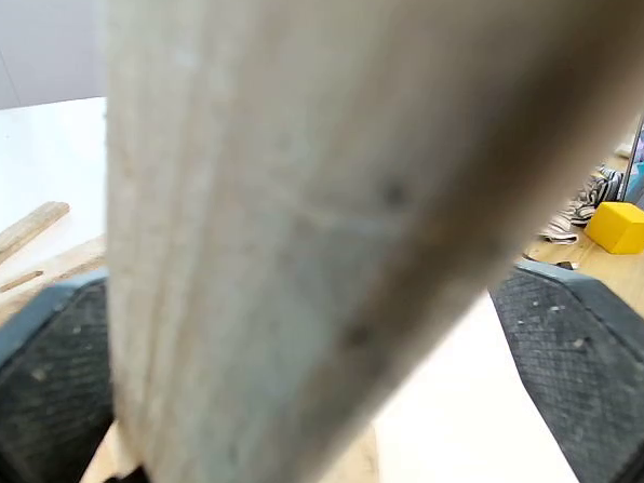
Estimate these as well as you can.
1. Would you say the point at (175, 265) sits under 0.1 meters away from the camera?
yes
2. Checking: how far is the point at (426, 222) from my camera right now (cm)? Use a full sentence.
The estimated depth of the point at (426, 222) from the camera is 7.5 centimeters.
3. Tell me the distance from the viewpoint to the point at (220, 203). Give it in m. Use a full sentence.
Looking through the camera, the point at (220, 203) is about 0.061 meters away.
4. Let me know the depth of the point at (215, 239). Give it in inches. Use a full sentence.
The range from the camera to the point at (215, 239) is 2.4 inches.
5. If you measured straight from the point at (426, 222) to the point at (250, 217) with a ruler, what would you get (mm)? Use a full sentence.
The actual distance between the point at (426, 222) and the point at (250, 217) is close to 40 millimeters.
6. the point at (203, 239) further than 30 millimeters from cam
yes
